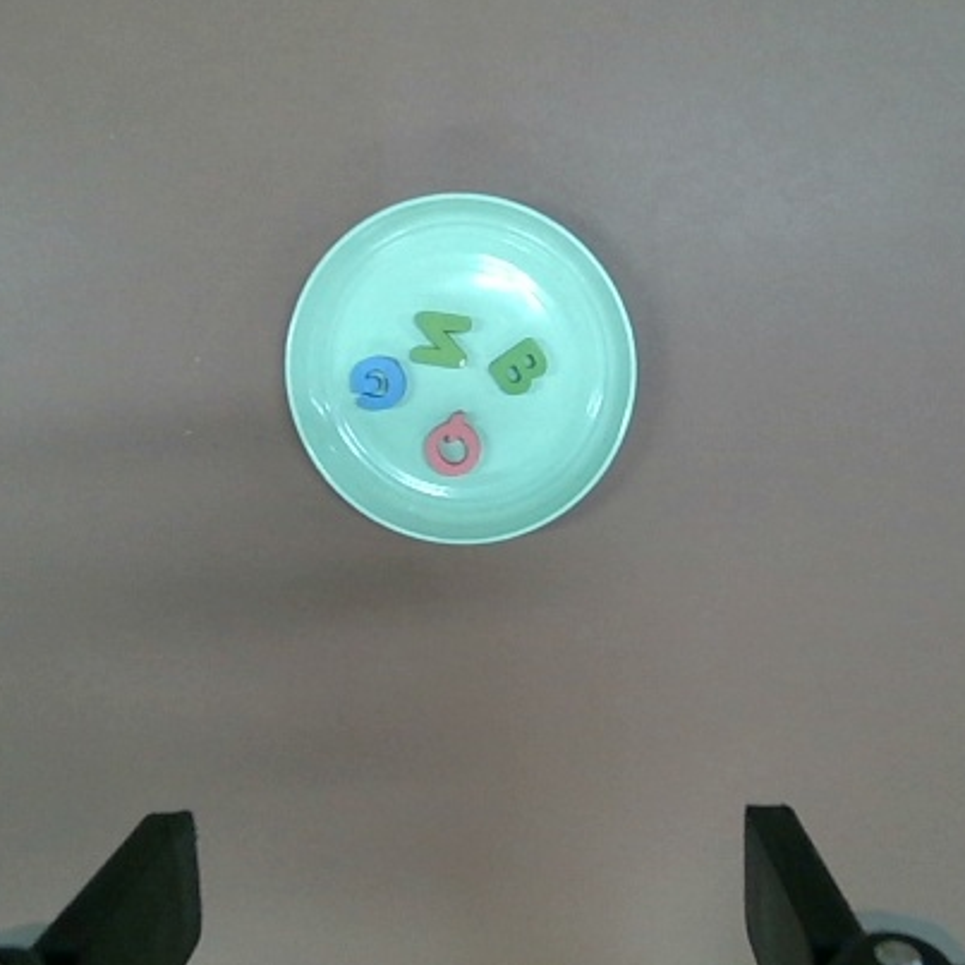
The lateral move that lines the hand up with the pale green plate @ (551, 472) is 1.0in right.
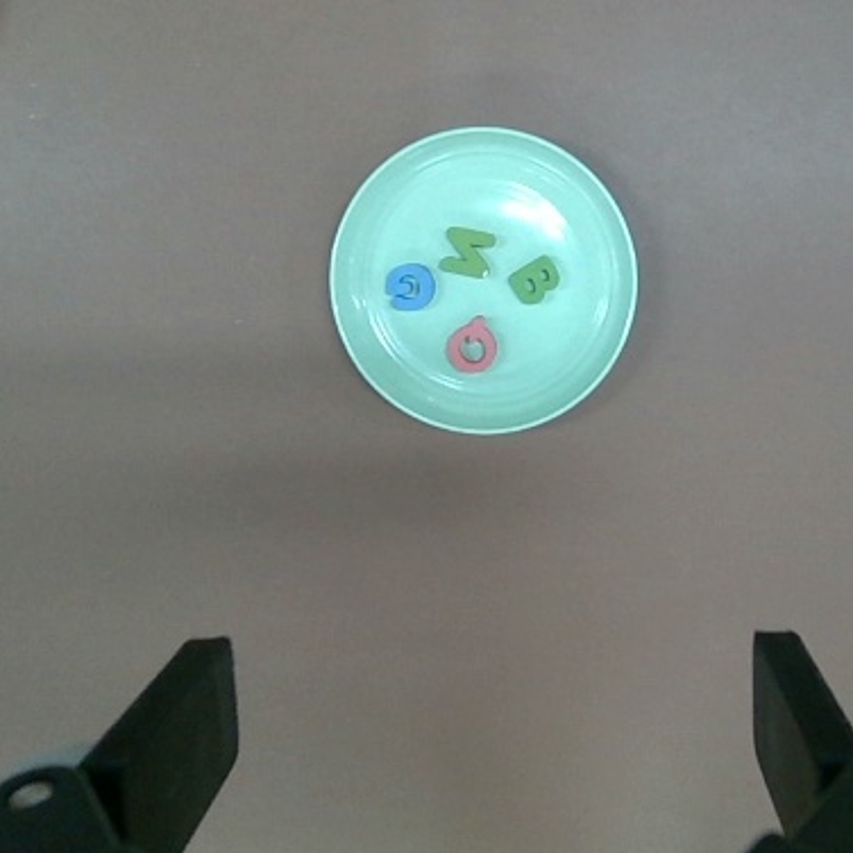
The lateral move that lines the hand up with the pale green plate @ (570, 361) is 1.1in right.
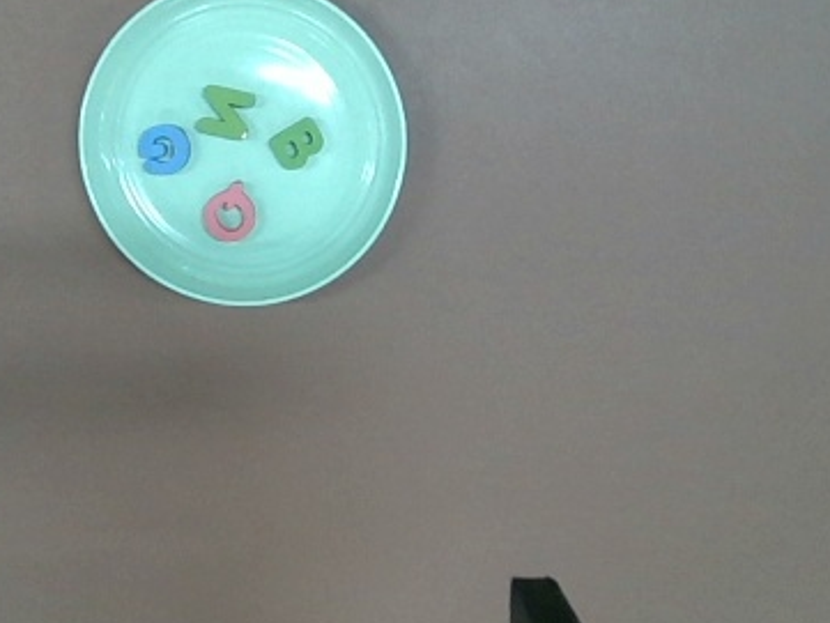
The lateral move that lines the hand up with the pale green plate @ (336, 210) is 1.3in right.
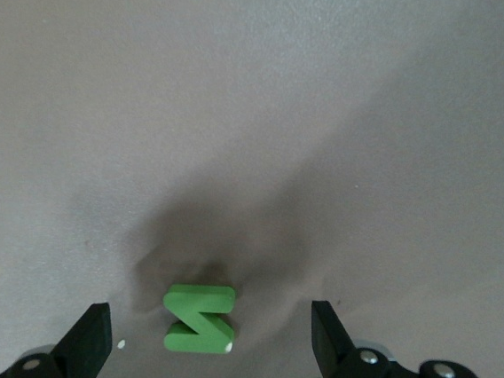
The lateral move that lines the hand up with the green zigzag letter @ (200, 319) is 0.2in left.
